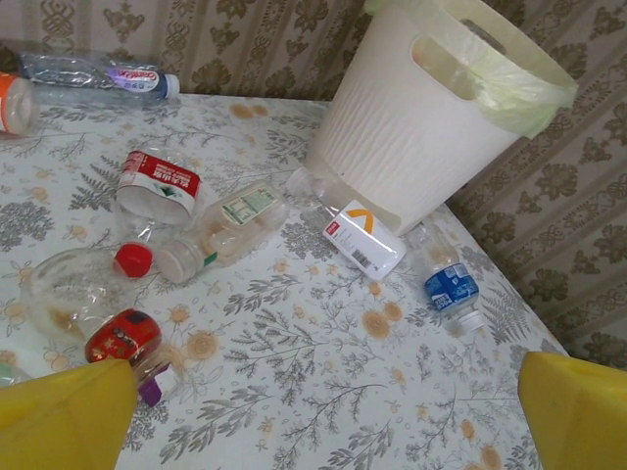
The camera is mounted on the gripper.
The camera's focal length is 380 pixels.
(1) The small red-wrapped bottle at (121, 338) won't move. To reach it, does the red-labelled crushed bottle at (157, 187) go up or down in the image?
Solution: down
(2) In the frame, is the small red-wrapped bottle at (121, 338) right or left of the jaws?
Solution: left
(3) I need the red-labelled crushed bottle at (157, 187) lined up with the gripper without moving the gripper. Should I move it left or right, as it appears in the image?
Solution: right
